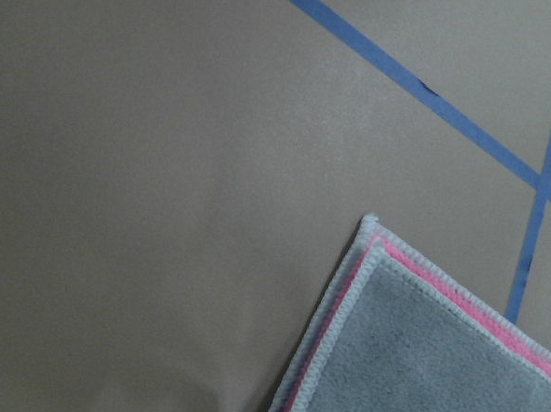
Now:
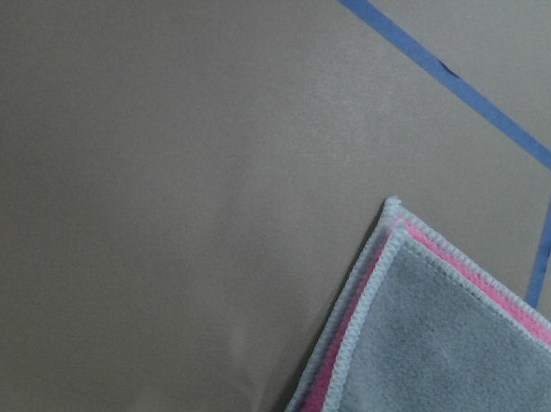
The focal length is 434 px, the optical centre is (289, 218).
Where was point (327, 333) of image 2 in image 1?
[303, 349]
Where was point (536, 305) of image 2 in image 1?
[515, 320]
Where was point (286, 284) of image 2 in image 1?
[263, 301]
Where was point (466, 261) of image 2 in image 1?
[443, 277]
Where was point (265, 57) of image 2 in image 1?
[244, 78]
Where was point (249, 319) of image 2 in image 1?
[225, 336]
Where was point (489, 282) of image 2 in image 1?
[467, 298]
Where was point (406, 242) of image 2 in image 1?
[383, 260]
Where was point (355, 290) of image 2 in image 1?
[331, 306]
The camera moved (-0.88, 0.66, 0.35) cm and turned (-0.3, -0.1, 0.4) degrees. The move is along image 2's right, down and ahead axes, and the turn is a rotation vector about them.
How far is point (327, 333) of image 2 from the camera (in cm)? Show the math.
In image 1: (303, 349)
Lens distortion: small
With the camera's turn undone = (303, 349) rotated by (0.3, 0.1, -0.4) degrees = (305, 346)
Parallax in x = 305 - 327 = -22 px
Pixels from centre = 305 - 289 = 16 px
Depth = (focal length · move right - pixels from centre · move ahead) / parallax = (434 · (-0.88) - 16 · 0.35) / (-22) = (-381.92 - 5.6) / (-22) = -387.52 / (-22) = 17.6 cm
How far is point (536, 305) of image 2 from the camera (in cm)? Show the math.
In image 1: (515, 320)
Lens distortion: small
With the camera's turn undone = (515, 320) rotated by (0.3, 0.1, -0.4) degrees = (516, 316)
Parallax in x = 516 - 536 = -20 px
Pixels from centre = 516 - 289 = 227 px
Depth = (focal length · move right - pixels from centre · move ahead) / parallax = (434 · (-0.88) - 227 · 0.35) / (-20) = (-381.92 - 79.45) / (-20) = -461.37 / (-20) = 23.1 cm
